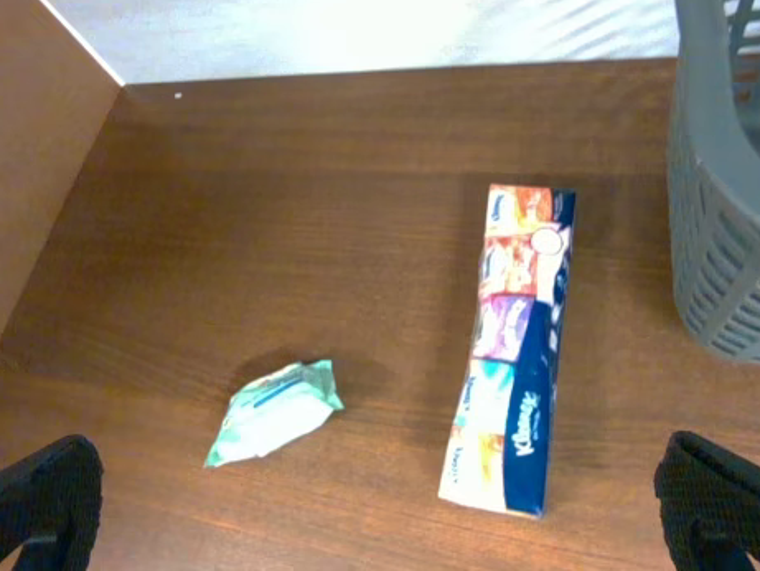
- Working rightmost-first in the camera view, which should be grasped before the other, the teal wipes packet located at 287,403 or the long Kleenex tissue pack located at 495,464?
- the long Kleenex tissue pack
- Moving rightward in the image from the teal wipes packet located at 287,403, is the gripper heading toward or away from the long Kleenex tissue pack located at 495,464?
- toward
